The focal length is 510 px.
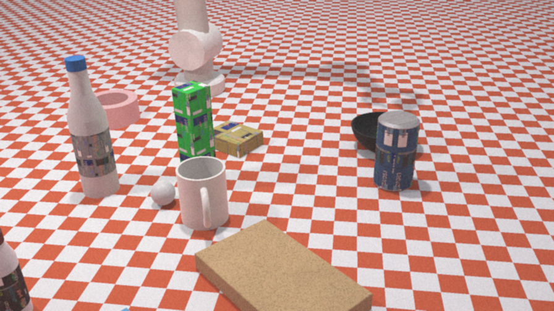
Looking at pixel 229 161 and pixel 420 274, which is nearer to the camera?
pixel 420 274

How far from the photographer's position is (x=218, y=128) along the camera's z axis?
101.5 cm

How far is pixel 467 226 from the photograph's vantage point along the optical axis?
30.06 inches

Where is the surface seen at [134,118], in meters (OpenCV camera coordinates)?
(-0.311, -0.082, 1.114)

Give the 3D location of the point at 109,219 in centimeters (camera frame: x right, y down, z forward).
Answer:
(-26.0, 10.0, 79.6)

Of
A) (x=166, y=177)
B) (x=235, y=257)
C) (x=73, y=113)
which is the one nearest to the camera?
(x=235, y=257)

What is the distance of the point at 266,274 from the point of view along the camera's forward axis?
63.9 cm

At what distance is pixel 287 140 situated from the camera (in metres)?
1.030

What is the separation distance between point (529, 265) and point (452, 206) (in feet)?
0.511

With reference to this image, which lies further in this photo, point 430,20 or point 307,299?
point 430,20

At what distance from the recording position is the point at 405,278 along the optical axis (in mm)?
666

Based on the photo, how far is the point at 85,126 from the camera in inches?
31.07

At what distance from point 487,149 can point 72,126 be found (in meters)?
0.747

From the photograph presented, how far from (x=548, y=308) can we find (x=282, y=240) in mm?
337

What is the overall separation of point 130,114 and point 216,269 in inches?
22.17

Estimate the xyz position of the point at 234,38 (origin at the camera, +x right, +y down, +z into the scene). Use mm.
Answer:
(-142, -393, 1715)

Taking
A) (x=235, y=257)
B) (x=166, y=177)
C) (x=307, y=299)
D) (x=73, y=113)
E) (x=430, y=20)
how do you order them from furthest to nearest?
(x=430, y=20), (x=166, y=177), (x=73, y=113), (x=235, y=257), (x=307, y=299)

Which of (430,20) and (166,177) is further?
(430,20)

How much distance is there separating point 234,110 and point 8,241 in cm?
56.2

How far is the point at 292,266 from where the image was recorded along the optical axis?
2.138ft

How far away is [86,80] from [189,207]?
0.252 metres

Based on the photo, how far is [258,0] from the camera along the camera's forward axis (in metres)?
2.270

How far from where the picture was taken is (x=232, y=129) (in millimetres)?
1009
